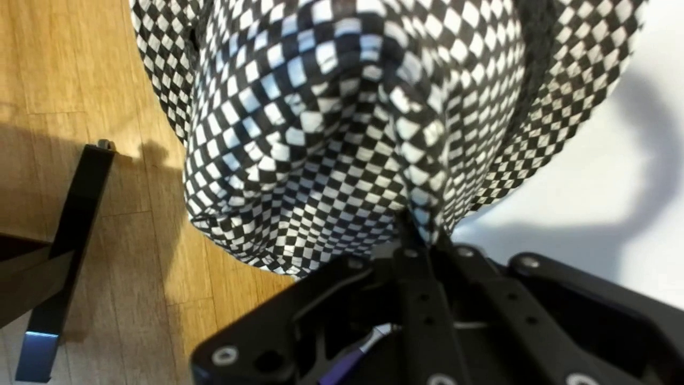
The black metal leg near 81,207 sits 105 cm from the camera.
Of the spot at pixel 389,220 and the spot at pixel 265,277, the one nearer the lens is the spot at pixel 389,220.
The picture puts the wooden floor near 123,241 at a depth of 122 cm.
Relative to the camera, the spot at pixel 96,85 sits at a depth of 119 cm.
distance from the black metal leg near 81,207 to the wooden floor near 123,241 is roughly 20 cm
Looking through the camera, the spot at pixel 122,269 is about 122 cm away.
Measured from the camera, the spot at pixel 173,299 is 127 cm away.
